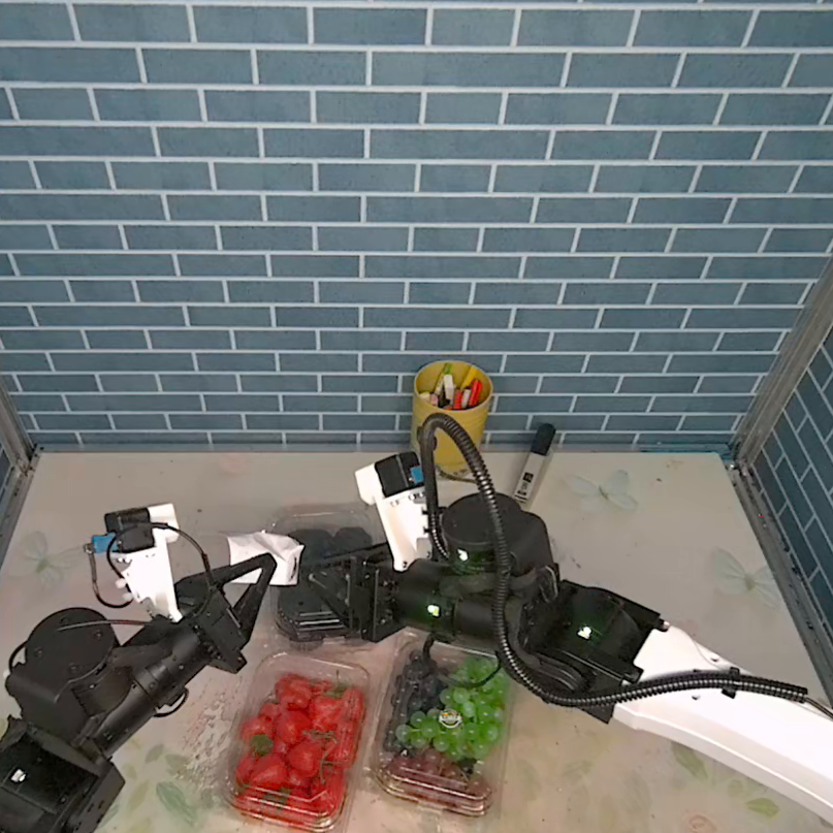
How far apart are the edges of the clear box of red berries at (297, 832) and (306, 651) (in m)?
0.223
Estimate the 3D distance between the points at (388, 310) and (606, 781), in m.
0.676
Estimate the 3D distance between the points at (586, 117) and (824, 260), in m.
0.406
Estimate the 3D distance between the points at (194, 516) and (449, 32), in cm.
70.7
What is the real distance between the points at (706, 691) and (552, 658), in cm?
9.7
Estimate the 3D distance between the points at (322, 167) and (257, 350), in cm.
29.3
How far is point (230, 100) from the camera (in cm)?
85.7
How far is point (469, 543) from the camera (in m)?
0.517
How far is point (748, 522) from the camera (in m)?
1.164
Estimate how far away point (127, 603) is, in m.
0.582
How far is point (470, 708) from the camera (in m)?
0.859
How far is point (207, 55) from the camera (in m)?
0.823
